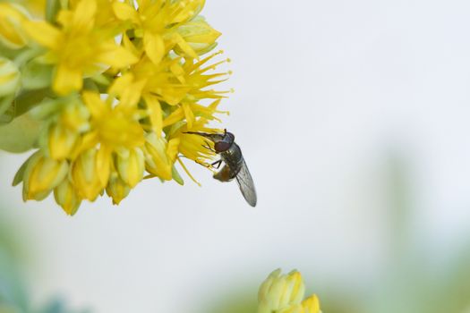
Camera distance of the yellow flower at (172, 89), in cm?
about 13.6 cm

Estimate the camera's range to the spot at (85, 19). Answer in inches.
about 4.9 in

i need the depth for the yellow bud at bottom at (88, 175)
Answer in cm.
about 12.7 cm

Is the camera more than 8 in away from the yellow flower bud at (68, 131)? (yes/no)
no

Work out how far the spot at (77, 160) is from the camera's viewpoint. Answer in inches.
about 5.1 in

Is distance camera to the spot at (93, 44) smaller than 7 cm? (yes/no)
no

